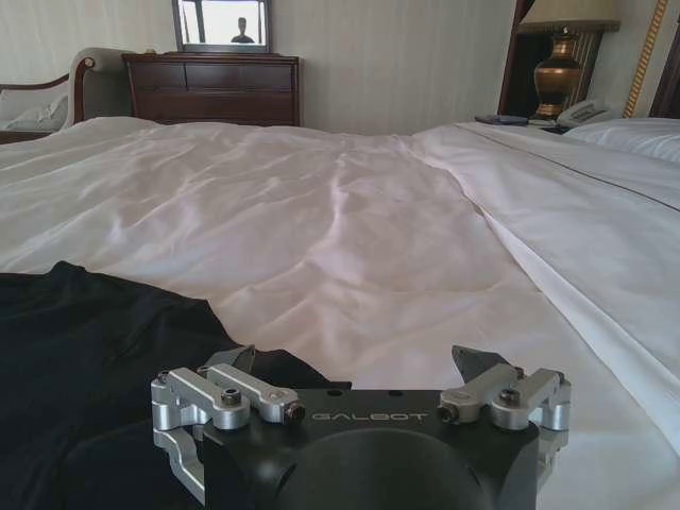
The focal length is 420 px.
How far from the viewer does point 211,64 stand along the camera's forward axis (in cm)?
269.5

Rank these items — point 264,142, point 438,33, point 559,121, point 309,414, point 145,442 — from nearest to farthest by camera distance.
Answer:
point 309,414 → point 145,442 → point 264,142 → point 559,121 → point 438,33

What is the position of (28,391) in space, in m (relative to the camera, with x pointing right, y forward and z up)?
(-0.204, 0.274, -0.089)

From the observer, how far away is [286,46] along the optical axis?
10.113ft

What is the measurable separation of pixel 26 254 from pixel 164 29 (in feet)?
10.395

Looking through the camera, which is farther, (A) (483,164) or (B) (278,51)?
(B) (278,51)

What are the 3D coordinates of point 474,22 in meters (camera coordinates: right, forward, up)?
(1.026, 3.027, 1.734)

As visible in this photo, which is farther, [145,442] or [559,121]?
[559,121]

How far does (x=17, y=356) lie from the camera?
12.39 inches

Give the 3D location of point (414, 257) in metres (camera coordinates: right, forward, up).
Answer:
(0.094, 0.488, 0.001)

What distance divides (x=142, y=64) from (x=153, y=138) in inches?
76.02

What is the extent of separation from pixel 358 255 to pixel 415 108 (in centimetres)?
308.3

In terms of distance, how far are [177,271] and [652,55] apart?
82.26 inches

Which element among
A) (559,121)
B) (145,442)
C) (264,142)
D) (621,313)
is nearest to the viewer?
(145,442)

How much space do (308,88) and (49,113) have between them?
69.53 inches

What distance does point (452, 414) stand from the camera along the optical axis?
0.127 meters

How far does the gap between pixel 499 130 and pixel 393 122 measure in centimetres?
231.8

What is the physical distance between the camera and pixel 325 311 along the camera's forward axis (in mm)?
391

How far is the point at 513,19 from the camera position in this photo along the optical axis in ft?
9.740

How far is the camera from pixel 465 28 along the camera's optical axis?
9.975 feet

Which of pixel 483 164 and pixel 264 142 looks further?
pixel 264 142

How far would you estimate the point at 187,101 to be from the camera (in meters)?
2.784

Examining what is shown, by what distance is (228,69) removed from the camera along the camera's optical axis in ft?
8.885
